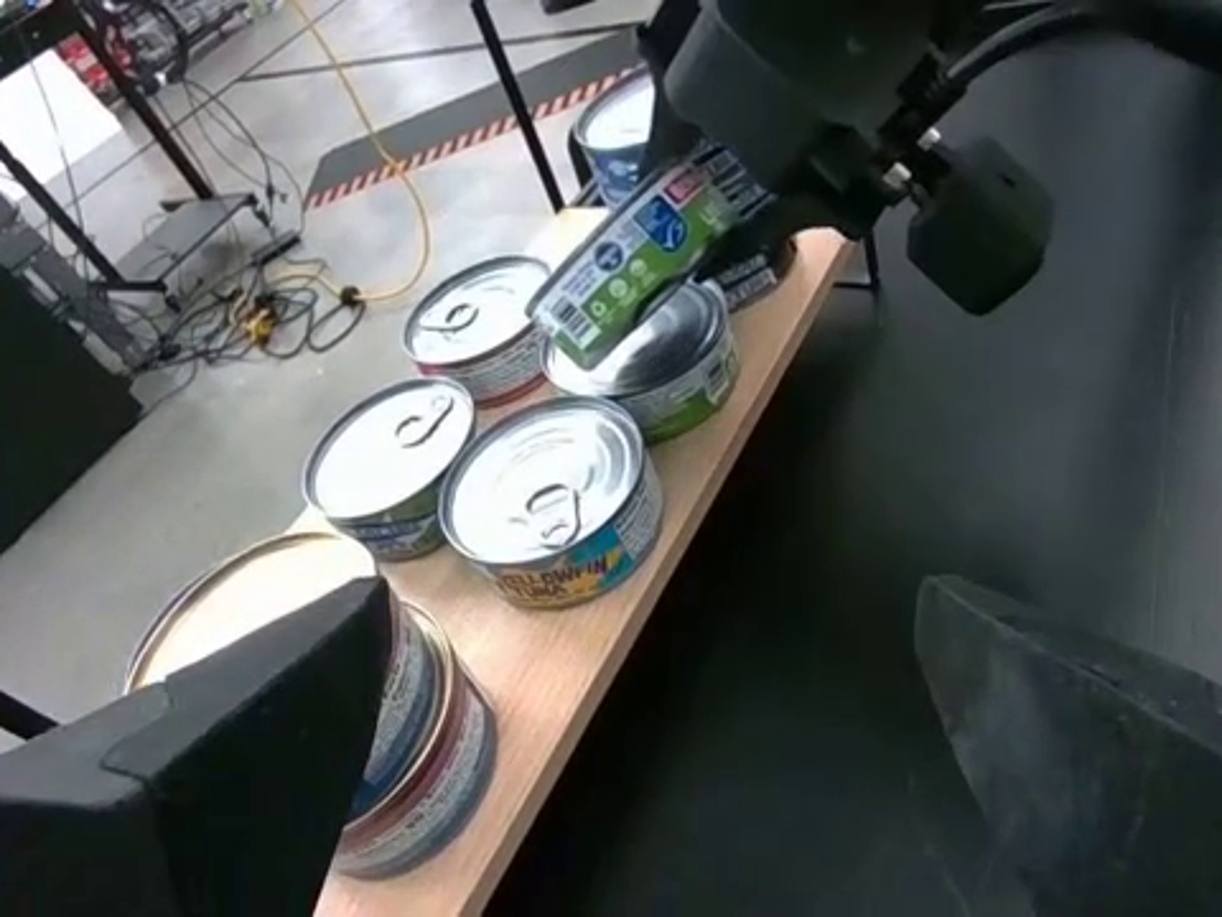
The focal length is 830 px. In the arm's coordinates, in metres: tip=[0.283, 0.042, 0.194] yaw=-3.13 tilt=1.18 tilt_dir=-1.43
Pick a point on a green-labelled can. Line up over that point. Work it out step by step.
Green-labelled can: pixel (670, 362)
Spot straight below the gripper: below the image
Offset right in the image ≈ -0.011 m
Offset up in the image ≈ 0.210 m
Image right, in the arm's axes = (cos(yaw), sin(yaw)) = (cos(-3.13), sin(-3.13)) = (-1.000, -0.012)
Image up, in the arm's axes = (-sin(yaw), cos(yaw)) = (0.012, -1.000)
Move = offset right · image right + offset up · image up = -0.011 · (-1.000, -0.012) + 0.210 · (0.012, -1.000) = (0.014, -0.210) m
Goal = tip + move = (0.283, 0.042) + (0.014, -0.210) = (0.297, -0.168) m
Distance to move = √(0.014² + (-0.210)²) = 0.210 m
Lined up before the move (within 0.02 m)? 0.210 ≥ 0.02, so no
